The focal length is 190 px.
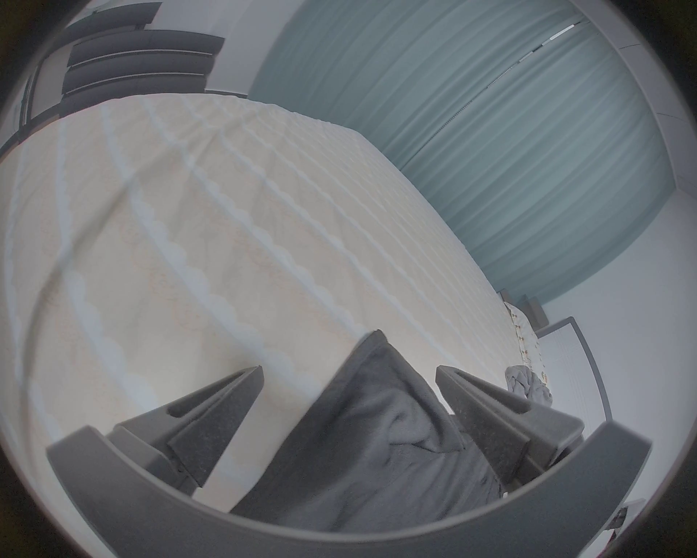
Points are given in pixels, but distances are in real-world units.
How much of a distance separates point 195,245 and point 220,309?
0.059 m

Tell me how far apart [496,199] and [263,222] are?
1448mm

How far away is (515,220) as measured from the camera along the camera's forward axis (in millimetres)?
1008

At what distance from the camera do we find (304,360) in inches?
5.46

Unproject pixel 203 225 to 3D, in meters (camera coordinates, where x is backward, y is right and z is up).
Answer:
(-0.136, -0.126, 0.047)

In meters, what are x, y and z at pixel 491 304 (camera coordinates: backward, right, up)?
(-0.729, 0.659, -0.119)

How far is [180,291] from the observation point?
0.341 feet

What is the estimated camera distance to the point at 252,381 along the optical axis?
0.271ft

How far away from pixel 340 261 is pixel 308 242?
4.5 centimetres

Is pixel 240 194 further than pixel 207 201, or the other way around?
pixel 240 194

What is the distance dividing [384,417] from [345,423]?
0.103ft

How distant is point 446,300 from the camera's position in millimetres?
376

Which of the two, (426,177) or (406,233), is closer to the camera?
(406,233)

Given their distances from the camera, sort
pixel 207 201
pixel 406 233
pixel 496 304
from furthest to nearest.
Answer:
pixel 496 304 > pixel 406 233 > pixel 207 201

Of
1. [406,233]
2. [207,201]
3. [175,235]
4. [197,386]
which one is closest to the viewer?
[197,386]

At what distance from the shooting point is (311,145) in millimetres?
380

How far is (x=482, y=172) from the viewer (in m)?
0.960

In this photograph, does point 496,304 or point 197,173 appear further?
point 496,304

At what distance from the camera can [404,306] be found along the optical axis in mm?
261

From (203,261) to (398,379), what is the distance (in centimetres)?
19.1

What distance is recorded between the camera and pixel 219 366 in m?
0.100

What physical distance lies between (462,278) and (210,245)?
0.664m

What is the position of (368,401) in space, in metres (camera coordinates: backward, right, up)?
(-0.131, 0.016, -0.096)
